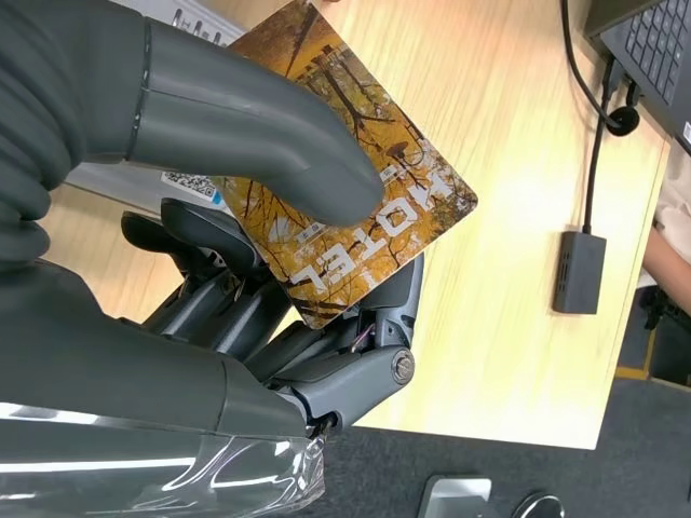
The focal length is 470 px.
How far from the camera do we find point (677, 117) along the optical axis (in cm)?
45.5

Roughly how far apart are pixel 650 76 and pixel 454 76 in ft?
0.76

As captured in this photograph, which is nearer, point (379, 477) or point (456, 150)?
point (456, 150)

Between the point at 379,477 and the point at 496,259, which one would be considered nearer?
the point at 496,259

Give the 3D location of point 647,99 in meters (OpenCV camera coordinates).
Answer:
(0.284, -0.150, 0.422)

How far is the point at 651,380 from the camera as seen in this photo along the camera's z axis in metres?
2.25

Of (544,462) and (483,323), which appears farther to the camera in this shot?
(544,462)

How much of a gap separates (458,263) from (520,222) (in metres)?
0.07

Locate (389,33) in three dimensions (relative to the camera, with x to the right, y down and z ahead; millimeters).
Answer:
(27, -138, 285)

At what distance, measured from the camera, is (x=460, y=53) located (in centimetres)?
31.7

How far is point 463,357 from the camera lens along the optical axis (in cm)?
35.2

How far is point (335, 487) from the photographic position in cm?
122.5

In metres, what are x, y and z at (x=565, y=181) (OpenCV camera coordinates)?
(0.189, -0.066, 0.390)

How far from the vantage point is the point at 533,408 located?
1.333 ft

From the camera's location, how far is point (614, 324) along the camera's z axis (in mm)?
460

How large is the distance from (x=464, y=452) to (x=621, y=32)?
4.596 feet

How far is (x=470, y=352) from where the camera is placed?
0.35 m

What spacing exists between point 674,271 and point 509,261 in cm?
66.1

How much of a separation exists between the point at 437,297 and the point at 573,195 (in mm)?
170

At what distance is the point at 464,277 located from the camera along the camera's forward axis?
13.57 inches

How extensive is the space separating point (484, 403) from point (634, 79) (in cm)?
31.4
